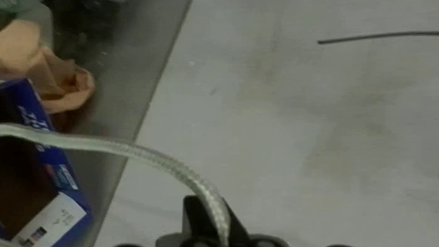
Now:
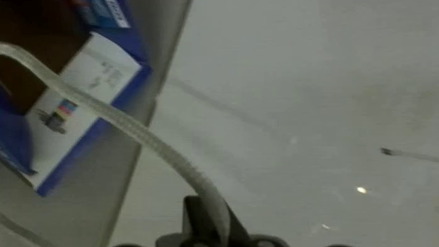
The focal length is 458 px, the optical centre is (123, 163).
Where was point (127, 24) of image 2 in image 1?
[76, 187]
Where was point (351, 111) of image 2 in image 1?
hidden
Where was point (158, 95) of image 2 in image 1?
[98, 231]
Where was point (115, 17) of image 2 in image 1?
[70, 183]
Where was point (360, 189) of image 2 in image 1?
out of view
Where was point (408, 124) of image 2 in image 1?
hidden
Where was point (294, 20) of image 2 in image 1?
[171, 186]
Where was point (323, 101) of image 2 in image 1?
hidden
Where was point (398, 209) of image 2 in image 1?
out of view
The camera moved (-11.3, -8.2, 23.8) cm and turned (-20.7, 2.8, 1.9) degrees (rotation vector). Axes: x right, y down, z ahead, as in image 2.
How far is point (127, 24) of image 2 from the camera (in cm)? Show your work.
In image 1: (76, 187)
Lens distortion: small
With the camera's turn undone = (76, 187) rotated by (20.7, -2.8, -1.9) degrees = (48, 19)
Shift in x = 48 − 127 = -79 px
Pixels from centre = 48 − 123 = -75 px
Depth = (focal length × move right − pixels from centre × move ahead) / shift = (458 × (-11.3) − (-75) × 23.8) / (-79) = (-5175.4 − (-1785)) / (-79) = -3390.4 / (-79) = 42.9 cm
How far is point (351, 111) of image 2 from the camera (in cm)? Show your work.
In image 1: hidden, so can't triangulate
Depth by eye ≈ 35.7 cm
